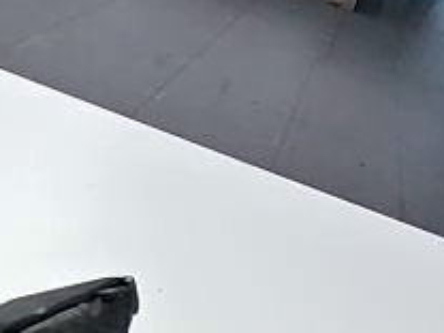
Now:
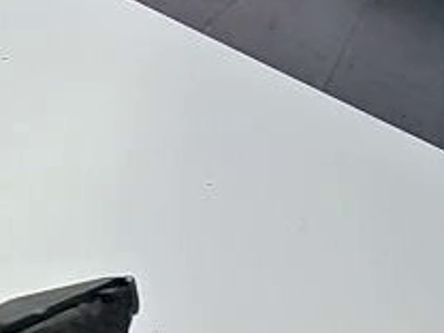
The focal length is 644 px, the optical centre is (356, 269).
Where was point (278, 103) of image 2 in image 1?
[231, 199]
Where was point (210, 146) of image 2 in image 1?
[164, 255]
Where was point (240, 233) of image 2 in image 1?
out of view
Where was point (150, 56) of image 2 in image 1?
[99, 165]
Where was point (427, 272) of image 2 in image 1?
out of view
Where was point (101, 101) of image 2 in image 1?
[50, 221]
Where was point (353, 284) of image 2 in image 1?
out of view
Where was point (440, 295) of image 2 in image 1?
out of view
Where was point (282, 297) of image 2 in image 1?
out of view
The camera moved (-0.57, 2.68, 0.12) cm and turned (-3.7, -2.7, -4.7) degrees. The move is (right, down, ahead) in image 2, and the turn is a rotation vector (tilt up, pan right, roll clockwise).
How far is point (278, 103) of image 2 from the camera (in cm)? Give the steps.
Match in image 1: (231, 199)
Lens distortion: small
With the camera's turn undone = (231, 199) rotated by (3.7, 2.7, 4.7) degrees = (269, 148)
Shift in y = 148 - 103 = 45 px
Pixels from centre = 148 - 269 = -121 px
Depth = (focal length × move down - pixels from centre × move ahead) / shift = (644 × 2.68 - (-121) × 0.12) / 45 = (1725.92 - (-14.52)) / 45 = 1740.44 / 45 = 38.7 cm
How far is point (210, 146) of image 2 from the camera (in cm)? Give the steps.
Match in image 1: (164, 255)
Lens distortion: small
With the camera's turn undone = (164, 255) rotated by (3.7, 2.7, 4.7) degrees = (199, 199)
Shift in y = 199 - 146 = 53 px
Pixels from centre = 199 - 269 = -70 px
Depth = (focal length × move down - pixels from centre × move ahead) / shift = (644 × 2.68 - (-70) × 0.12) / 53 = (1725.92 - (-8.4)) / 53 = 1734.32 / 53 = 32.7 cm
